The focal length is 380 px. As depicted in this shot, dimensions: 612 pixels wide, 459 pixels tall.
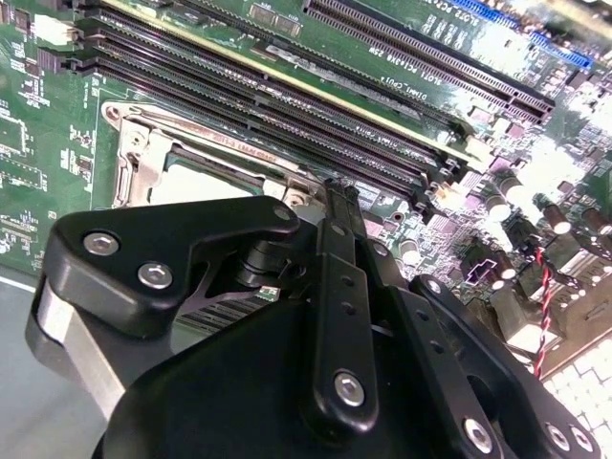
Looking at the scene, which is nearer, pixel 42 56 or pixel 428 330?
pixel 428 330

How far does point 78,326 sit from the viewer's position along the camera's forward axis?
2.80 inches

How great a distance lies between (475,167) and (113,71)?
136mm

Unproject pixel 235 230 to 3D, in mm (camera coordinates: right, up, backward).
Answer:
(-18, -1, -97)

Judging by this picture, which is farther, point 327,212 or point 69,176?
point 69,176

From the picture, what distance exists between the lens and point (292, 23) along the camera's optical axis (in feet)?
0.413

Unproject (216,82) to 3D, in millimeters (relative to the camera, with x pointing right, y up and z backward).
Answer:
(-32, 52, -136)

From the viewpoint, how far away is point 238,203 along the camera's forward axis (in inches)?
4.25

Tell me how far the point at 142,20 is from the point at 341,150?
83 mm

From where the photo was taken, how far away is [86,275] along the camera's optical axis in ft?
0.222

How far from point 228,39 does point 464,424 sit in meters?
0.128

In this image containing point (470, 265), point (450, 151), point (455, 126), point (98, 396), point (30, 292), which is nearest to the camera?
point (98, 396)

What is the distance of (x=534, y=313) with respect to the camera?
16.3 cm

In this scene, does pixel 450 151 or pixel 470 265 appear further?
pixel 470 265

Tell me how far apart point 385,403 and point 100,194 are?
0.159 meters

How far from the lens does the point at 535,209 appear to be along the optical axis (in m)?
0.157

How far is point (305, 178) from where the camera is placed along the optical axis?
0.518 ft

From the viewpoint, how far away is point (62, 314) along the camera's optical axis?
73 mm

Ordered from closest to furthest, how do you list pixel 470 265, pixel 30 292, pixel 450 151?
pixel 450 151
pixel 470 265
pixel 30 292

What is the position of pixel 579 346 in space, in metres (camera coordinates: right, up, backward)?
(0.112, -0.049, -0.152)

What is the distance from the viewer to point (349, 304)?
0.084 m

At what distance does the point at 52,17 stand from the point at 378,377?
0.469 ft

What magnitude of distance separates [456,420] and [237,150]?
122mm
